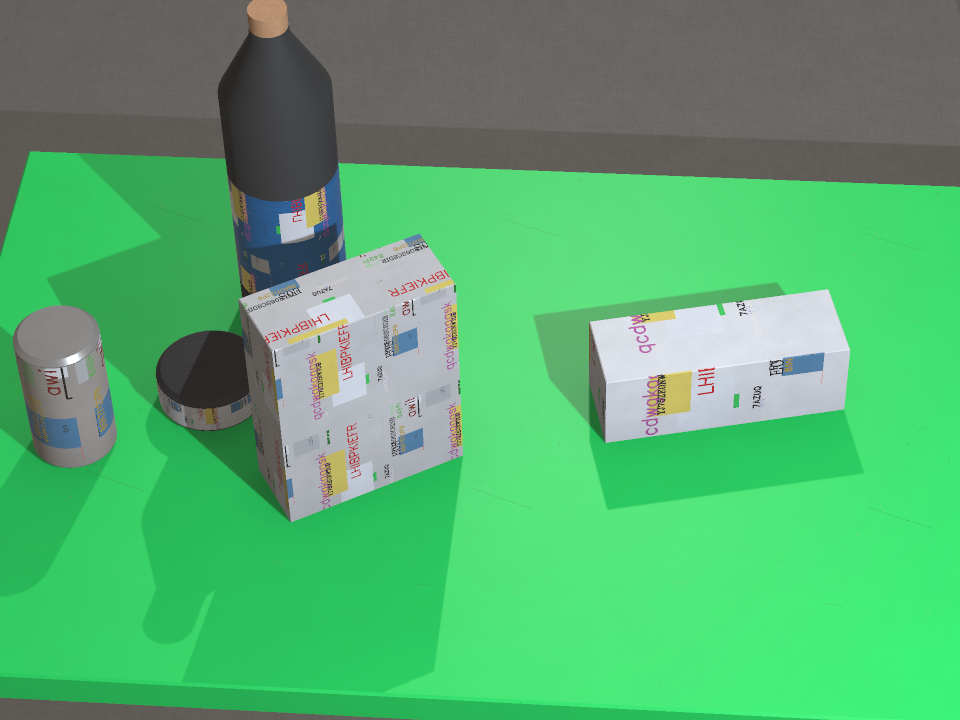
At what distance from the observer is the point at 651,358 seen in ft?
7.19

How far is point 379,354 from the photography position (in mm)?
2093

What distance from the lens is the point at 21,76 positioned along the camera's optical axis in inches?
137.62

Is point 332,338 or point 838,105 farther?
point 838,105

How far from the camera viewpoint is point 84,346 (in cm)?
214.0

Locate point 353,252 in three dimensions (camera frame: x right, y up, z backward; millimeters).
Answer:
(-106, 90, -2379)

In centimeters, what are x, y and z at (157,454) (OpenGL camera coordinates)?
(-25.4, -7.4, -222.7)

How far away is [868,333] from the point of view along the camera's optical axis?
7.545 feet

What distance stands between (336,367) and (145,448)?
22.8 cm

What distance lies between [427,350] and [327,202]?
17.8cm

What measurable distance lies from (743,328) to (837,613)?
0.808 ft

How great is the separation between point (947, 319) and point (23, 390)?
74.6 centimetres

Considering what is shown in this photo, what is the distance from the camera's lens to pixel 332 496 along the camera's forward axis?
2.18m

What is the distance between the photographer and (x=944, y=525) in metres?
2.16

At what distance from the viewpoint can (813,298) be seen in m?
2.23

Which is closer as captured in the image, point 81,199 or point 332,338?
point 332,338

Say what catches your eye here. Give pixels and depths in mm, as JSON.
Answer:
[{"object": "box", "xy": [354, 376], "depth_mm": 2096}]

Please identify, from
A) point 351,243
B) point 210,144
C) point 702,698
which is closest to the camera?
point 702,698
